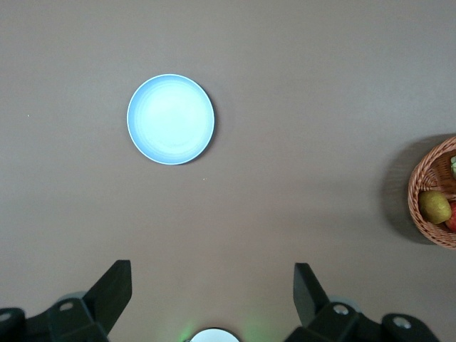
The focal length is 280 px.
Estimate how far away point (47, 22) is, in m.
0.625
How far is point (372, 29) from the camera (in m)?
0.575
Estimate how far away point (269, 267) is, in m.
0.669
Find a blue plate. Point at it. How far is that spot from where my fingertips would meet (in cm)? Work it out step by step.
Where the fingertips would meet: pixel (212, 278), depth ≈ 16.4 cm
Blue plate: pixel (169, 114), depth ≈ 62.8 cm
Forward = object depth − fingertip depth = 62.8 − 16.4 = 46.4 cm
Right of the fingertips ≈ -12.7 cm
Down from the fingertips ≈ -19.8 cm
Total distance = √(forward² + right² + down²) = √(46.4² + (-12.7)² + (-19.8)²) = 52.0 cm
